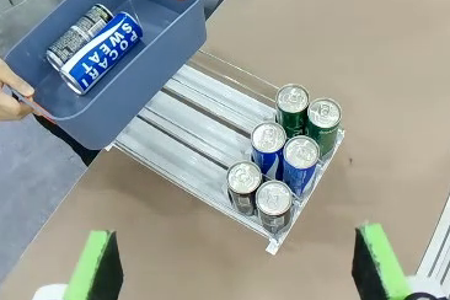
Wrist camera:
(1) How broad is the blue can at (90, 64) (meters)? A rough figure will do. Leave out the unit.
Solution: 0.05
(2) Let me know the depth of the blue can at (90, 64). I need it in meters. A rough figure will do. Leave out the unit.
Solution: 0.61
